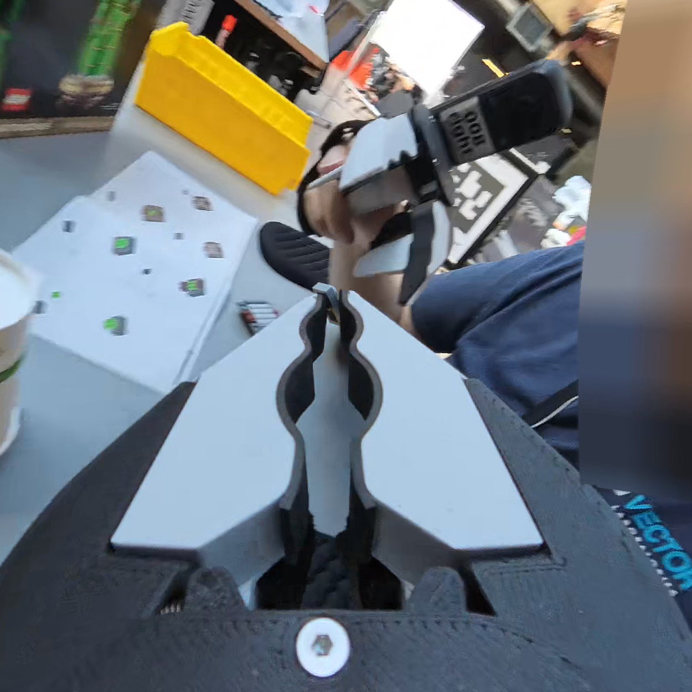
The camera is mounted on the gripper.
From where the camera sits, does the building-instruction sheet at pixel [139, 259] lie nearer than the yellow bin at pixel [219, 104]?
[A] Yes [B] No
A
Camera-to-point at [122, 369] range?
[A] 11.3 centimeters [B] 16.7 centimeters [C] 36.8 centimeters [D] 24.8 centimeters
C
How far into the scene is the point at [298, 350], counting from the camera?
[A] 5.2 centimeters [B] 43.1 centimeters [C] 21.3 centimeters [D] 10.5 centimeters
D
Can you tell how far the point at [248, 187] is from the camera?
[A] 74.9 centimeters [B] 38.3 centimeters
A
Check the photo: how much farther is the point at [370, 37] than the point at [442, 458]?
[A] 192.4 centimeters [B] 410.6 centimeters
B
